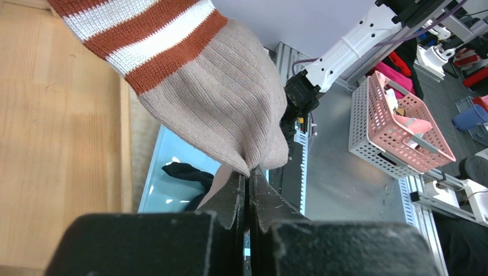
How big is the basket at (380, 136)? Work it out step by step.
True span ≈ 30.3 cm
Edge pixels: (353, 104), (444, 164)
Apparent span = √((444 - 353)² + (164 - 104)²) = 109 px
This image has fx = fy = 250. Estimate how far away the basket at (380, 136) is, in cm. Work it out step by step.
Distance = focal length · true span / apparent span = 250 · 30.3 / 109 = 69.5 cm
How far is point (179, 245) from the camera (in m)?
0.031
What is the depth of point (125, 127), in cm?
43.3
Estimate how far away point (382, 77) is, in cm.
77.5
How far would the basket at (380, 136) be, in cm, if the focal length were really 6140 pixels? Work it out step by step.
Distance = focal length · true span / apparent span = 6140 · 30.3 / 109 = 1706.8 cm
